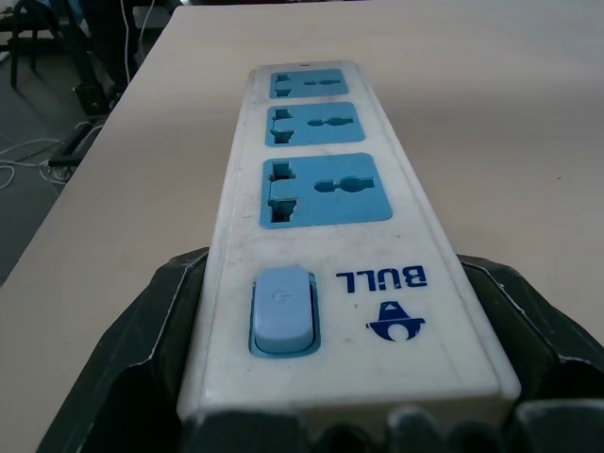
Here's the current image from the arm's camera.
Question: Need the farther of point 142,326 and point 224,194 from the camera.
Answer: Point 224,194.

Question: what depth is point 449,268 at
Answer: ~7 cm.

Question: Identify whichever of point 305,379 and point 339,205 lies farther from the camera.
Answer: Point 339,205.

